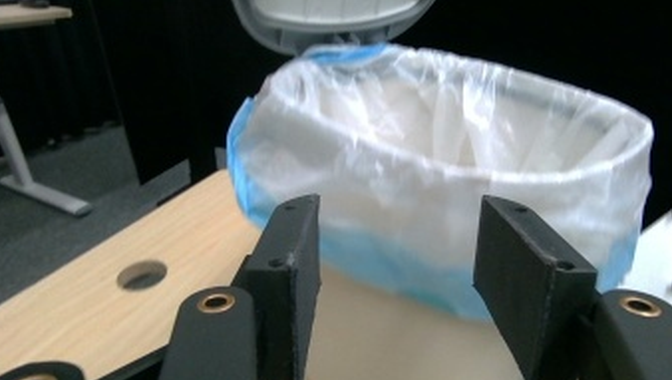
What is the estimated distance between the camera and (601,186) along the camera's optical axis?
17.4 cm

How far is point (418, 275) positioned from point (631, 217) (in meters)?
0.10

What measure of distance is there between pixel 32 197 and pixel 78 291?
1.70 meters

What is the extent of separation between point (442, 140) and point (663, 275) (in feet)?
0.56

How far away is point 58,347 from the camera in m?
0.39

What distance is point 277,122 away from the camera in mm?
238

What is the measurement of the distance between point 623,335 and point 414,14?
0.34 meters

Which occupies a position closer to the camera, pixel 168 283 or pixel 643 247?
pixel 643 247

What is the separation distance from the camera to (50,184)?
6.395 ft

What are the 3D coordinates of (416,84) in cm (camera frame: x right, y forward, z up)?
(6.6, 35.0, 8.6)

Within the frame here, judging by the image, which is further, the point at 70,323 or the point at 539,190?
the point at 70,323

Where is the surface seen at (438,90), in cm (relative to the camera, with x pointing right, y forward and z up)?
(8.3, 34.5, 8.0)

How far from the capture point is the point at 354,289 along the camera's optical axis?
0.24 m

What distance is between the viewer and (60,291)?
447 mm

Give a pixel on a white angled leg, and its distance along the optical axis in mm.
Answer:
[8, 150], 1797 mm

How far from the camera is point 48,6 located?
4.906ft

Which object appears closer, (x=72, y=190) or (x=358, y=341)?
(x=358, y=341)

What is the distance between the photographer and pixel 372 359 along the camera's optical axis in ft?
0.86
